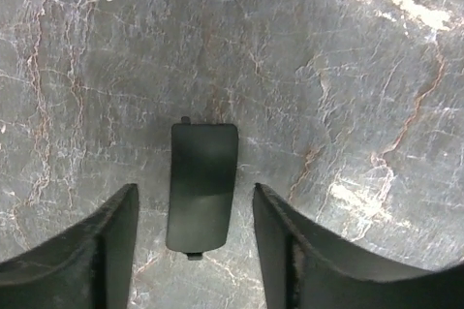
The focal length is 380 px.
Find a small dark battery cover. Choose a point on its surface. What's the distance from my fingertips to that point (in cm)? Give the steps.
Where the fingertips would meet: pixel (195, 196), depth: about 14.9 cm
Small dark battery cover: pixel (202, 183), depth: about 15.2 cm
Forward = object depth - fingertip depth = 15.2 - 14.9 = 0.3 cm
Right of the fingertips: about 0.3 cm
Down from the fingertips: about -0.5 cm
Total distance = sqrt(forward^2 + right^2 + down^2) = sqrt(0.3^2 + 0.3^2 + (-0.5)^2) = 0.7 cm
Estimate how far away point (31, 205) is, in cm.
19.2
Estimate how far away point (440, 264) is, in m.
0.15
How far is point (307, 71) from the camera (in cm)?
14.0
